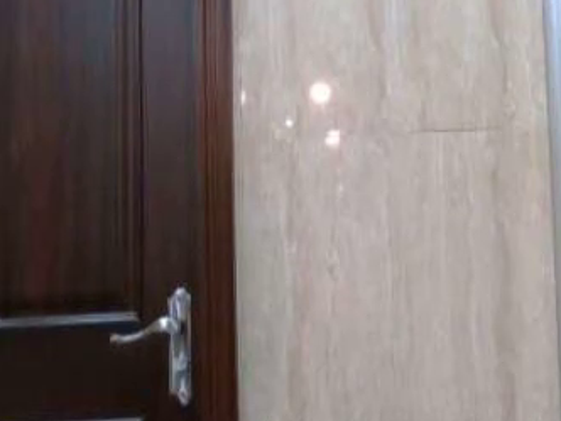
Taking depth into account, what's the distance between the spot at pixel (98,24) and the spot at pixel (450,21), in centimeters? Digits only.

59.9

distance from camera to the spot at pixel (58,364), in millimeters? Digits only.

973

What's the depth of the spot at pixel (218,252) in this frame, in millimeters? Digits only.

854

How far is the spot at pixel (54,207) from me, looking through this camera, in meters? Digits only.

1.001

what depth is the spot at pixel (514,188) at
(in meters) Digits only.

0.848

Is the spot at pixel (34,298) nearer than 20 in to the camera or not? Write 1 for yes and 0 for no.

0

